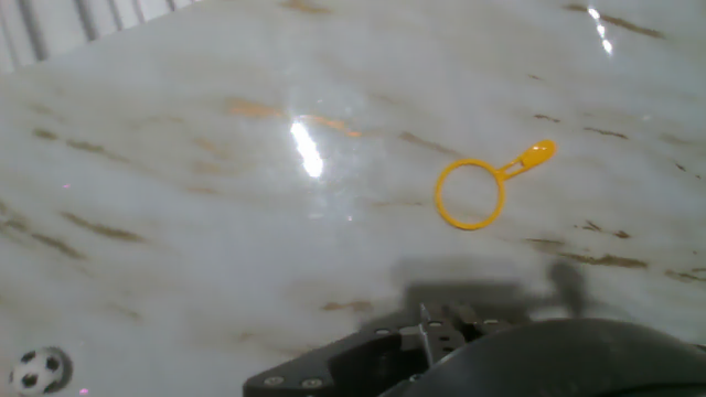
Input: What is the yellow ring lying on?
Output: A marble-patterned surface
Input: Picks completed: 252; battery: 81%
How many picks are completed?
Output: 252 picks have been completed.
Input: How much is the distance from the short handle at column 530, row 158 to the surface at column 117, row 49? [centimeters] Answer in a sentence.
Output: As the crow flies, the short handle at column 530, row 158 to the surface at column 117, row 49 is 36.1 cm.
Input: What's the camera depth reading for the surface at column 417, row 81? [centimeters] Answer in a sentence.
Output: Relative to the camera, the surface at column 417, row 81 sits at a depth of 42.6 cm.
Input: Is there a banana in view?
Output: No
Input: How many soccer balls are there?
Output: One
